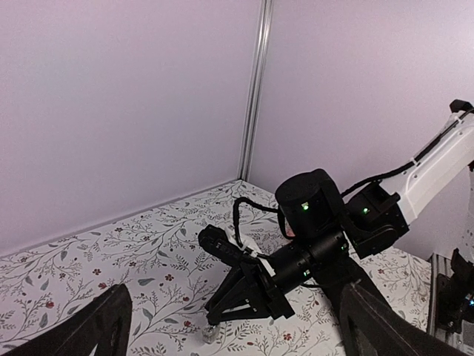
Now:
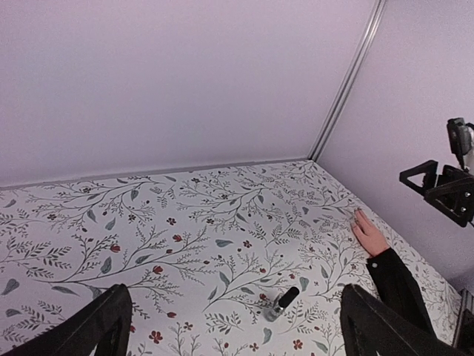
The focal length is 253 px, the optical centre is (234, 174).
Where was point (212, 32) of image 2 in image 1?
[95, 91]
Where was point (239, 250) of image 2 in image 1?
[161, 284]
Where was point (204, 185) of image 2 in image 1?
[126, 232]
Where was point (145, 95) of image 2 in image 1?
[51, 164]
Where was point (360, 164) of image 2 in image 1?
[287, 169]
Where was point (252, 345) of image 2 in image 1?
out of view
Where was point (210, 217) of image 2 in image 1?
[133, 260]
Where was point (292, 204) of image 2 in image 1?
hidden
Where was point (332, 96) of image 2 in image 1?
[241, 113]
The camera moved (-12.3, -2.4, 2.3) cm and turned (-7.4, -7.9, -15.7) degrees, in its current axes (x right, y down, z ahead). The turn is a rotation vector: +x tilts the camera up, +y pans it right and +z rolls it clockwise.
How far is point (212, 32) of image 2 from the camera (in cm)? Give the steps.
Same point in image 1: (95, 91)
Lens distortion: too large to triangulate
Depth by eye ≈ 44.0 cm
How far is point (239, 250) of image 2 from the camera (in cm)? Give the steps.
Same point in image 1: (161, 284)
Lens distortion: too large to triangulate
Depth by eye ≈ 42.8 cm
